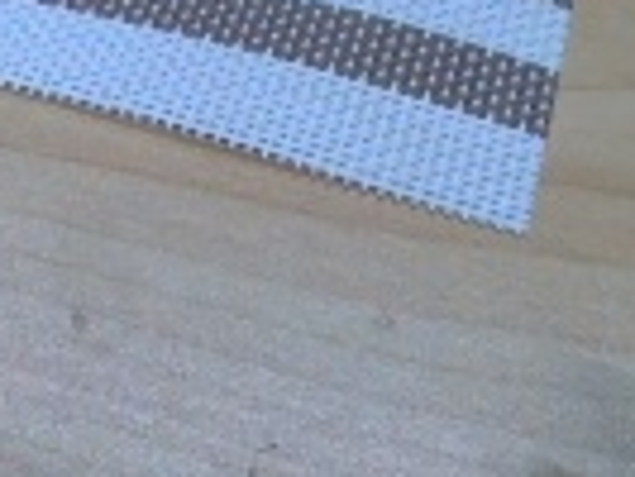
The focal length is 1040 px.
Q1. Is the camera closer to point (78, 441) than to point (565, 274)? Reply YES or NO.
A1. YES

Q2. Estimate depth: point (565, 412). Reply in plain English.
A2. The image puts point (565, 412) at a depth of 11 centimeters.

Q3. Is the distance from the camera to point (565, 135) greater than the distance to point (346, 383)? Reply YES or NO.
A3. YES

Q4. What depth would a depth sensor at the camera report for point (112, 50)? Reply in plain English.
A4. The camera sees point (112, 50) at a depth of 13 centimeters.

